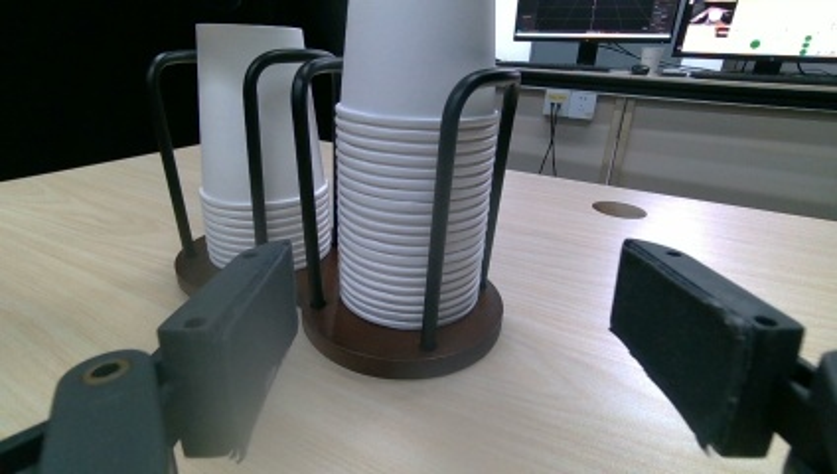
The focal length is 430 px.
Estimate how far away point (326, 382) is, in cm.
18.8
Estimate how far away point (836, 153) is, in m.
1.266
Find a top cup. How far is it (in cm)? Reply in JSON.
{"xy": [419, 42], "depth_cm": 15.9}
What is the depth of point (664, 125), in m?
1.440
